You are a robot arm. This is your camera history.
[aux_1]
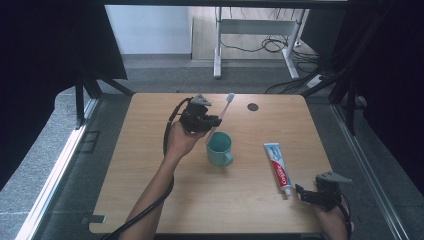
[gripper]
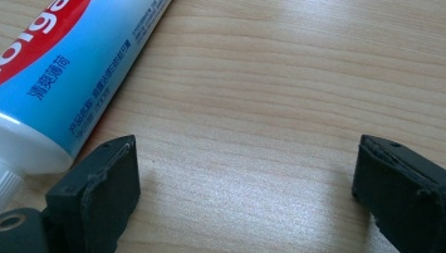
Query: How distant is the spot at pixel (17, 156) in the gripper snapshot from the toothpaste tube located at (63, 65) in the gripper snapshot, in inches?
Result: 1.3
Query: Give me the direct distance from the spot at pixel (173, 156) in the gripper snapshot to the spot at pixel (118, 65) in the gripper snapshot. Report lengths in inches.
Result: 1.7
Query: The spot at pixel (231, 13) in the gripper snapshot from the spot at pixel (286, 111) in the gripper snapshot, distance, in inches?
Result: 2.7
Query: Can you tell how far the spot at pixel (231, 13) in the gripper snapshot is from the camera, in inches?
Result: 6.1
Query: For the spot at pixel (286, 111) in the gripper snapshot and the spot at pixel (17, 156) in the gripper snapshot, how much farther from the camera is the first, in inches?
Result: 1.5
